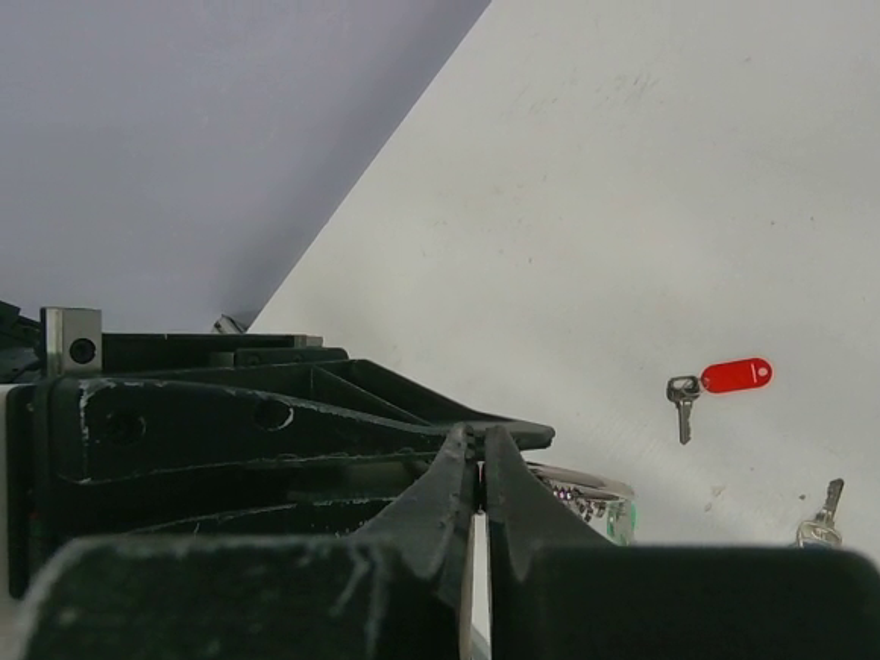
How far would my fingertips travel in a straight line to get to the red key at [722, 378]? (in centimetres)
33.7 cm
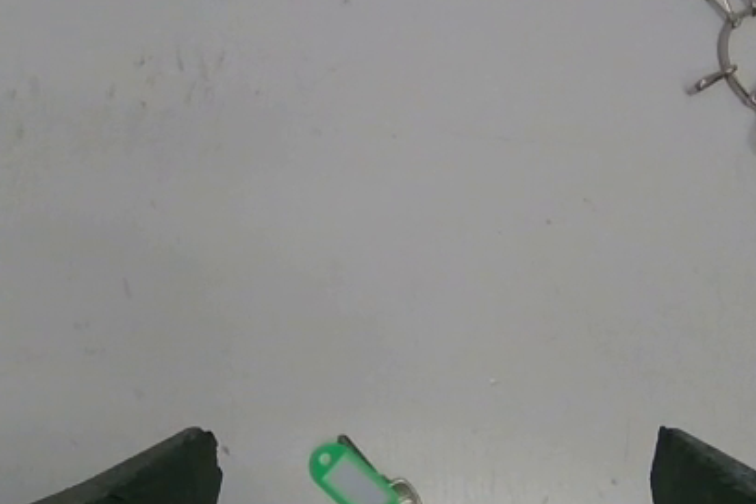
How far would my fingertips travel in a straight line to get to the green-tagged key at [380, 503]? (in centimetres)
20.2 cm
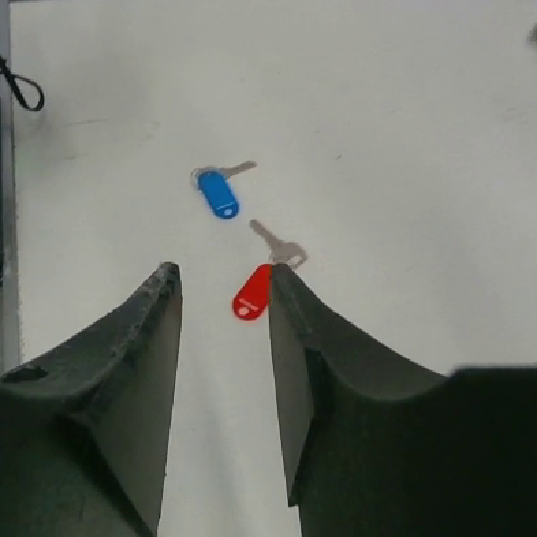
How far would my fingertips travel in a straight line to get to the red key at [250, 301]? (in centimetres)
22.5 cm
